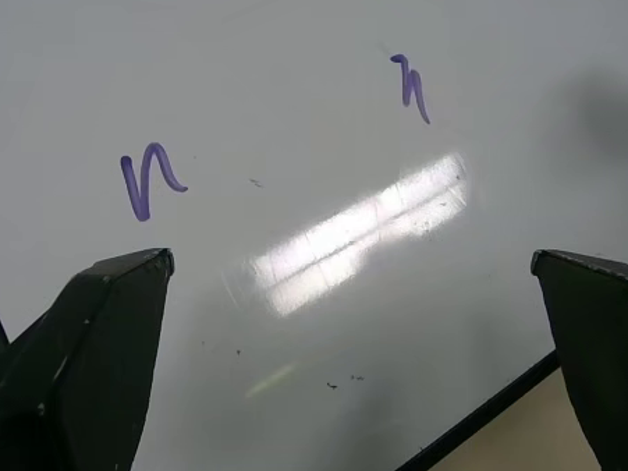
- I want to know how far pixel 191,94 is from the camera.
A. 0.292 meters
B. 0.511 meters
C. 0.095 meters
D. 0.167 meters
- D
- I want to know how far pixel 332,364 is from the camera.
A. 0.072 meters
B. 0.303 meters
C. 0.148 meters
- C
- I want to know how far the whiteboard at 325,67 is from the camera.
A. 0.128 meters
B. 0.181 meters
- B
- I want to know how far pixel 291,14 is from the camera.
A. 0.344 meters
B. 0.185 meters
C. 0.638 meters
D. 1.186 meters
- B
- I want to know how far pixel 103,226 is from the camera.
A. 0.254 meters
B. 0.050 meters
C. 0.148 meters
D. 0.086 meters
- C
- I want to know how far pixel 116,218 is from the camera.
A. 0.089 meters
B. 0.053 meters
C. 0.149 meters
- C
